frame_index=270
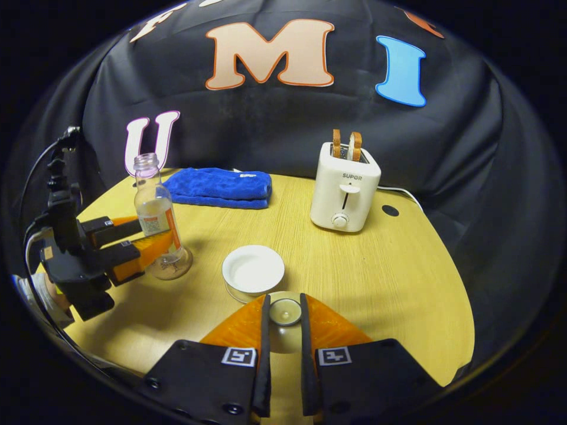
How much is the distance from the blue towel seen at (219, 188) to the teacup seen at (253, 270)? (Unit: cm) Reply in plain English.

The distance is about 32.9 cm.

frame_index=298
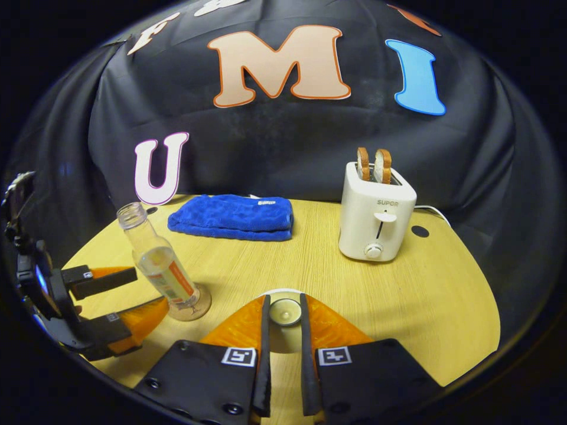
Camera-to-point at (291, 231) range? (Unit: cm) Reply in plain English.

Close to 45.1 cm.

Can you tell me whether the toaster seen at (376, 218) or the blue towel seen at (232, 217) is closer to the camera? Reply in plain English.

the toaster

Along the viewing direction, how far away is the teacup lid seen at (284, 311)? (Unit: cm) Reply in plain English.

I'd say 12.0 cm.

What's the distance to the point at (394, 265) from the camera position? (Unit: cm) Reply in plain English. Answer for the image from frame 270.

I'd estimate 32.0 cm.

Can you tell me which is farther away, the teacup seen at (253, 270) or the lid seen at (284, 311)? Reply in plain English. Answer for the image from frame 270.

The teacup is further away.

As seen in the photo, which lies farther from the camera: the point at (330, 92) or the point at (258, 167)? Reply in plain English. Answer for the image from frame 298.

The point at (258, 167) is deeper.

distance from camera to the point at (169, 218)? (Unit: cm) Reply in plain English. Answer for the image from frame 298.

I'd estimate 45.6 cm.

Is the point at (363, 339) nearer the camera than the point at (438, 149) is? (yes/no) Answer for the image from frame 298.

yes

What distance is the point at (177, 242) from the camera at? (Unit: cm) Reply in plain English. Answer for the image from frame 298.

41.9 cm.

